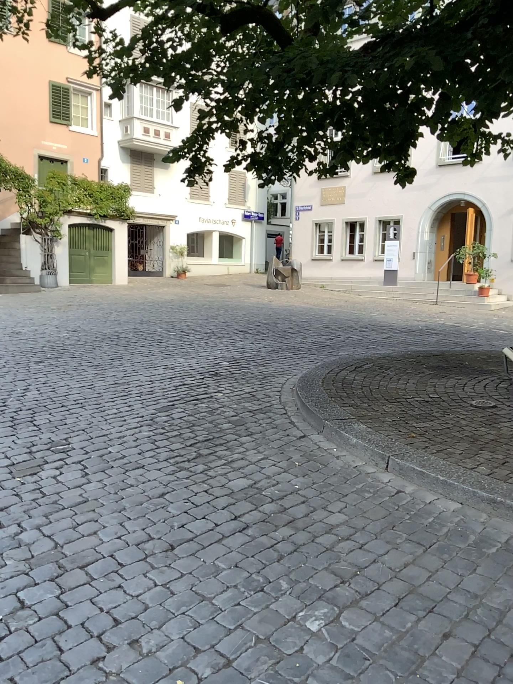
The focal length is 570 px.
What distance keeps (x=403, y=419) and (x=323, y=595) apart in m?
2.39

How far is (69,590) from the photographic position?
2.42m

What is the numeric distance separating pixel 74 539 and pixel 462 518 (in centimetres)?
203

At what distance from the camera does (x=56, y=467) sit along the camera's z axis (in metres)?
3.72

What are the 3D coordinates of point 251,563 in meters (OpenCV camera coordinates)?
(-0.03, 1.04, 2.63)

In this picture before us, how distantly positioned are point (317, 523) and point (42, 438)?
7.66 feet

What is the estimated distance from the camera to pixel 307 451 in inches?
162

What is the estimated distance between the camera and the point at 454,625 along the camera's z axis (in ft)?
7.28

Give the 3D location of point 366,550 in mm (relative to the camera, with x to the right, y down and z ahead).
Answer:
(525, 1019, 2748)

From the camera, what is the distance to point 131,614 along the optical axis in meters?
2.26

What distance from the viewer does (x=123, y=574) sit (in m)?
2.53

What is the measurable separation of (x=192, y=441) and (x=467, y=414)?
2288 mm

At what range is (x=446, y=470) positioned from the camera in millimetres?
3547

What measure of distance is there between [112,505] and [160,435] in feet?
4.01

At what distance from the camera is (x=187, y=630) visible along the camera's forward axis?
217 cm

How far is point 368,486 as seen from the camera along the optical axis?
3.49m

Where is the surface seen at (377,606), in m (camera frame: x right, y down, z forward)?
(0.49, 1.09, 2.32)

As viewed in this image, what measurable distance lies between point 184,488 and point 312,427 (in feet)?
4.77
